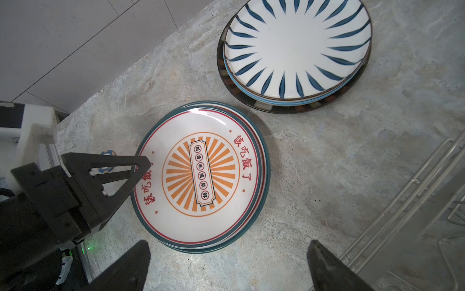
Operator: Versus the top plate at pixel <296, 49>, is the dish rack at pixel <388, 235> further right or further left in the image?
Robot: Right.
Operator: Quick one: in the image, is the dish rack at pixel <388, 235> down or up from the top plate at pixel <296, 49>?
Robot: Down.
